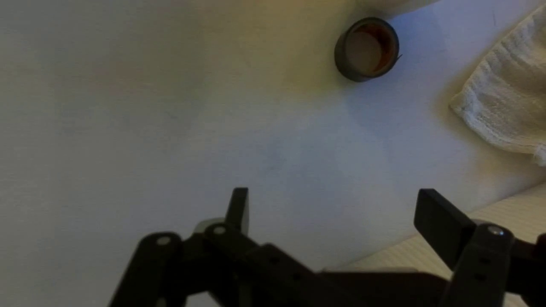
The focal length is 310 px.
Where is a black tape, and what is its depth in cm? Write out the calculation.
Position in the image: (384, 45)
Edge pixels: (347, 29), (386, 72)
Size in the image = √((386 − 347)² + (72 − 29)²) = 58 px
Actual size ≈ 4.7 cm
Depth = focal length × actual size / size in the image = 310 × 4.7 / 58 = 25.1 cm
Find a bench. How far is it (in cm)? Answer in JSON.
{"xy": [273, 140], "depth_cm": 28.2}
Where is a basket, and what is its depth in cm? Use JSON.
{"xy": [409, 255], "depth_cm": 28.5}
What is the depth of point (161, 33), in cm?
26.5
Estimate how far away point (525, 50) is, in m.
0.279
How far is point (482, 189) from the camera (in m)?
0.300
